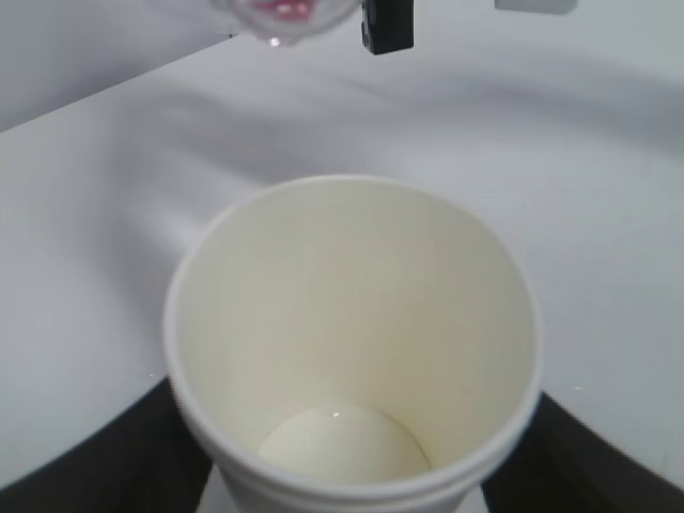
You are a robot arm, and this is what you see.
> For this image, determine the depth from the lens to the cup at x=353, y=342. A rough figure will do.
14 centimetres
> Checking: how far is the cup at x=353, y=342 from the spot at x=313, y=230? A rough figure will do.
4 centimetres
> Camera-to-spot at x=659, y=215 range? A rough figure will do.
26 centimetres
